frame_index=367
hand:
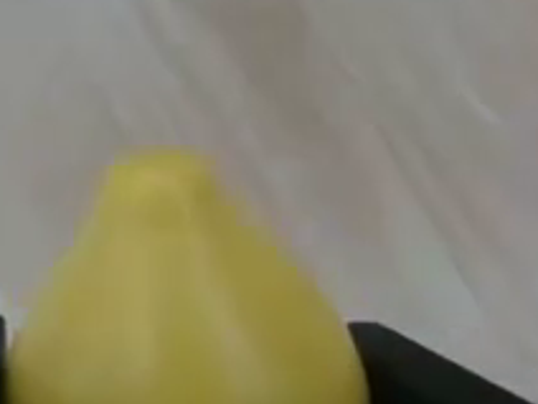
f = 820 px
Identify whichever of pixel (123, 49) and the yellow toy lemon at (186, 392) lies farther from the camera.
Pixel (123, 49).
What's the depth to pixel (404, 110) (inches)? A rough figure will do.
7 inches.
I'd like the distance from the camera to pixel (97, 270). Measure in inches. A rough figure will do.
3 inches.
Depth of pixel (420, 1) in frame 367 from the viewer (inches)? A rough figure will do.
7 inches.
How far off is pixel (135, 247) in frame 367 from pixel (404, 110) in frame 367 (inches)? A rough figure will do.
4 inches.
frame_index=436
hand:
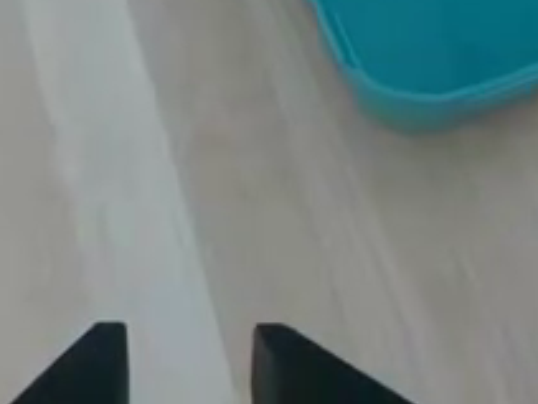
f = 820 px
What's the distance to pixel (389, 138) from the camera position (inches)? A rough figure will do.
13 inches.
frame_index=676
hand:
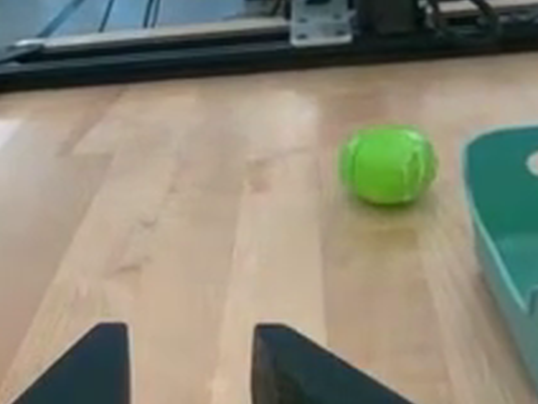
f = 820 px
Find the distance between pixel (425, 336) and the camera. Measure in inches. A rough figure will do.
14 inches.
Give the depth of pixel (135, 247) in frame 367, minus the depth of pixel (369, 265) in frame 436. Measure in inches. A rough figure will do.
-9 inches.
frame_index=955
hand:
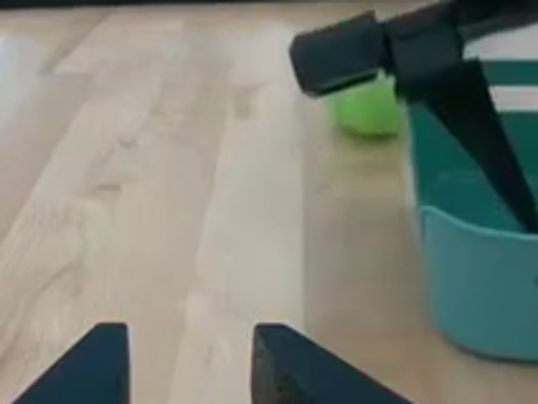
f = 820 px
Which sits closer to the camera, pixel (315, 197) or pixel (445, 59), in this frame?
Pixel (445, 59).
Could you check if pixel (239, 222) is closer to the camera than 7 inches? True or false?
False.
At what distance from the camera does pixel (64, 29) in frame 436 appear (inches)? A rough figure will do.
14 inches.
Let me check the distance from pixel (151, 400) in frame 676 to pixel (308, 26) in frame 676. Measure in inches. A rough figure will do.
18 inches.
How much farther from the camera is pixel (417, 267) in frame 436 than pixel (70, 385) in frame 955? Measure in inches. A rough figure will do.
9 inches.
